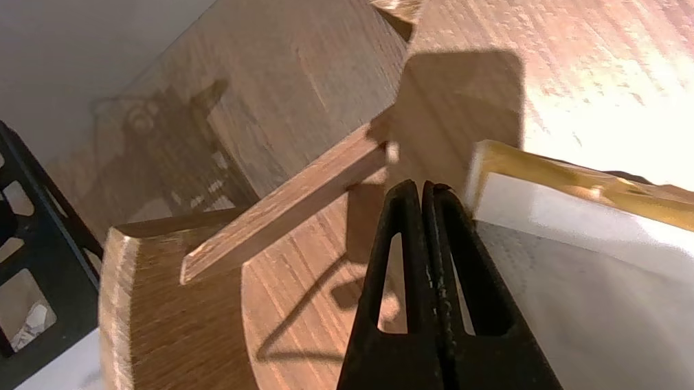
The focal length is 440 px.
1. Point (473, 143) is how far from the camera? (Unit: m) Digits only.
0.164
2. I'd like the distance from the camera to point (350, 40). (Unit: m) Digits only.
0.774
3. Between point (301, 191) and point (20, 159), which is at greater depth?
point (20, 159)
4. Camera distance of point (564, 66)? (Unit: m) Digits only.
0.152
5. I'm wondering how far point (473, 143) is from point (564, 66). (Unit: m) Digits only.
0.041
6. How far into the scene is point (469, 27), counting from the camera? (Unit: m) Digits only.
0.163
7. How far into the scene is point (594, 165), counting from the camera? (Unit: m) Digits only.
0.150
